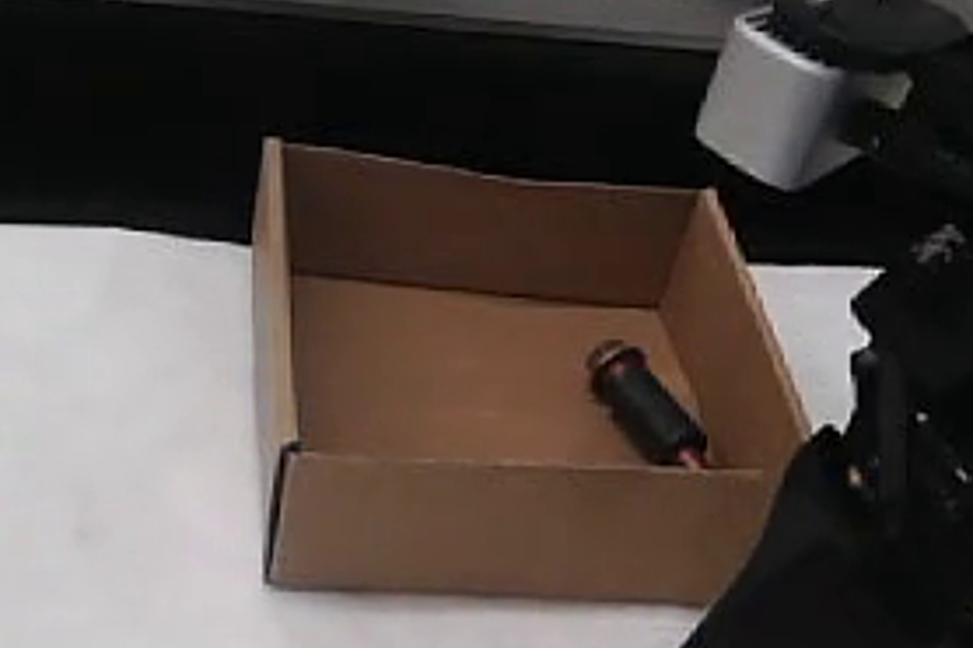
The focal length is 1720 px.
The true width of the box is 15.5 centimeters.
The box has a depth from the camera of 46.3 centimeters.
